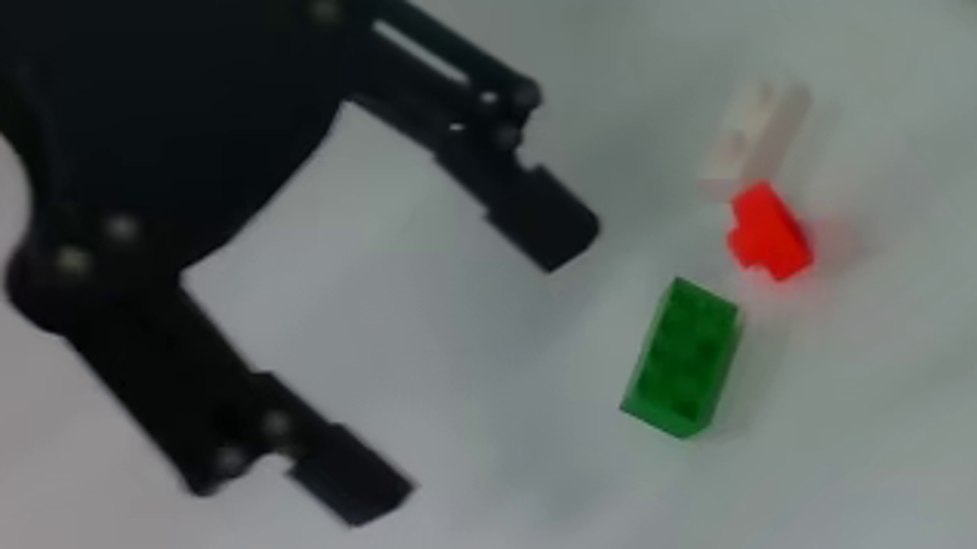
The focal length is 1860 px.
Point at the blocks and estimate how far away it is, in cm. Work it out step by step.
Position in the image: (685, 359)
Endpoints: (646, 345), (727, 376)
Apparent size = √((727 − 646)² + (376 − 345)²) = 87 px
True size ≈ 1.8 cm
Distance from the camera = focal length × true size ÷ apparent size = 1860 × 1.8 ÷ 87 = 38.5 cm
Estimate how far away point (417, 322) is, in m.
0.48
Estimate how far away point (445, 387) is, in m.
0.45
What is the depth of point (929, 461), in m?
0.36
